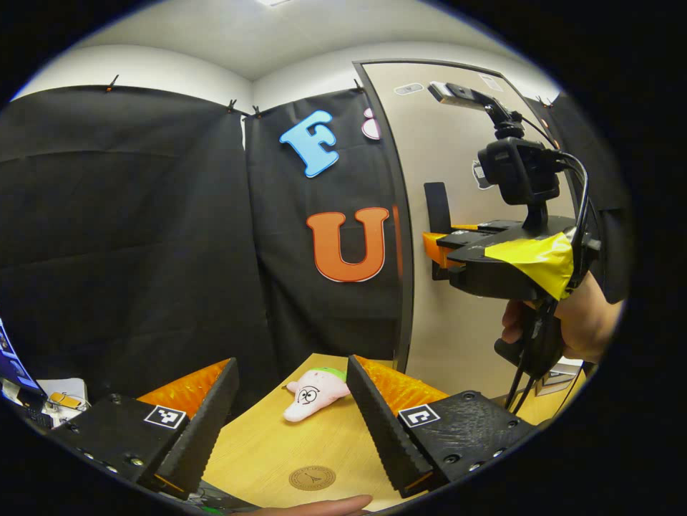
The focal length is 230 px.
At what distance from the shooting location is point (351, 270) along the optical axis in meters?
0.902

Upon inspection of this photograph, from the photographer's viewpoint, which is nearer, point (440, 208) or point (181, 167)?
point (440, 208)

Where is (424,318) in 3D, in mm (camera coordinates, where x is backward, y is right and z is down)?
(-356, 140, 112)

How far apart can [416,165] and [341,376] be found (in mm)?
642

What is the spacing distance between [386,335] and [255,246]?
0.684 meters

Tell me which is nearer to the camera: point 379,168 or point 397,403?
point 397,403

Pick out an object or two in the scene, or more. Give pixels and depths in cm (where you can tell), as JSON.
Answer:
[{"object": "tall beige cabinet door", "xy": [450, 158], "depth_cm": 30.4}, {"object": "pink soft starfish toy", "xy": [310, 393], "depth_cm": 54.6}, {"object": "small round brown coaster", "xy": [311, 477]}, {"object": "yellow wooden table", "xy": [271, 448]}]

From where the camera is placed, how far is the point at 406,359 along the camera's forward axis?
35.5 cm

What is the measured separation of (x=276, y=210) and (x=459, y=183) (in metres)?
0.780

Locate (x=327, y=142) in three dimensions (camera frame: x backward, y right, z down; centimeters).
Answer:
(-85.5, -4.5, -55.3)

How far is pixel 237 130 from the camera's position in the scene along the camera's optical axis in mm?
745

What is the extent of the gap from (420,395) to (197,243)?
750mm

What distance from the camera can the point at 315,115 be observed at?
842 millimetres

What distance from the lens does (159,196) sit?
0.492 metres

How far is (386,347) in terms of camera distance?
0.895m

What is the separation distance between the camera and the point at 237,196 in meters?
0.766

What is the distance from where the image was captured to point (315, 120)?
2.774 feet
